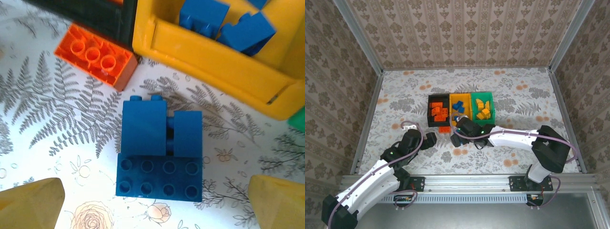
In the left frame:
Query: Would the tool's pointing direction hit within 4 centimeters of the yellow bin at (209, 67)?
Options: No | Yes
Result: No
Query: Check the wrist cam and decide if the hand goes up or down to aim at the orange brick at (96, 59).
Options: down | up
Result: up
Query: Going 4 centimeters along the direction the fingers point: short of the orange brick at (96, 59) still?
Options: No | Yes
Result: Yes
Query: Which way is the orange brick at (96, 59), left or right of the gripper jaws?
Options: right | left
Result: left
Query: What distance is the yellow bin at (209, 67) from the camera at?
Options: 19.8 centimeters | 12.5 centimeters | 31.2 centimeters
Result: 12.5 centimeters
